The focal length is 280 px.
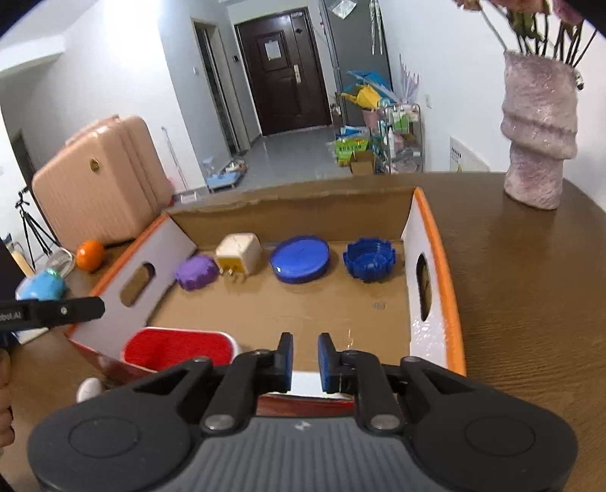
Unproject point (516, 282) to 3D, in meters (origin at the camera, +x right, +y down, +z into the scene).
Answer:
(0.222, 0.010, 0.234)

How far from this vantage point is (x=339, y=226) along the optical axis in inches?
12.53

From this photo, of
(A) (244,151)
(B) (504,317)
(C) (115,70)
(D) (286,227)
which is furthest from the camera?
(A) (244,151)

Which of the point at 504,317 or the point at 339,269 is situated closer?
the point at 504,317

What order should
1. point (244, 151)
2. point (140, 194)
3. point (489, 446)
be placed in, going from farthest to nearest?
point (244, 151)
point (140, 194)
point (489, 446)

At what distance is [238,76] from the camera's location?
345.9 cm

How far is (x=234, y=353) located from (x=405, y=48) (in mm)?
2215

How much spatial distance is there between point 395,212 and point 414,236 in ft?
0.146

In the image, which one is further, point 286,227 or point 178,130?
point 178,130

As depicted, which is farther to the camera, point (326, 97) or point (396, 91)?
point (326, 97)

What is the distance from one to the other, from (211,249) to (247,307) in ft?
0.452

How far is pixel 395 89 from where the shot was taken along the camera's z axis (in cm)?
206.6

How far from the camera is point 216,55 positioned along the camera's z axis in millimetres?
2840

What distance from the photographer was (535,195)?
309 mm

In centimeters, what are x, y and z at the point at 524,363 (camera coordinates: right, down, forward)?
(18.1, 7.4, 17.1)

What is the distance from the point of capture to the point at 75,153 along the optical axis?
1.138 ft

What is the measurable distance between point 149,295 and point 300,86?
179.24 inches

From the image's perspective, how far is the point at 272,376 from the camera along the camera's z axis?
90 mm

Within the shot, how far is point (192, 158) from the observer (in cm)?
247.7

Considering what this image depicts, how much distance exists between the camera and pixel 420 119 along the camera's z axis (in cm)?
155.2

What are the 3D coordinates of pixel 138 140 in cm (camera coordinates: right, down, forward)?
(-31.6, -25.4, 42.5)

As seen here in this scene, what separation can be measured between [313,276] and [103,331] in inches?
9.22

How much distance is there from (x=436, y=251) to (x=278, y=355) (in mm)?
145
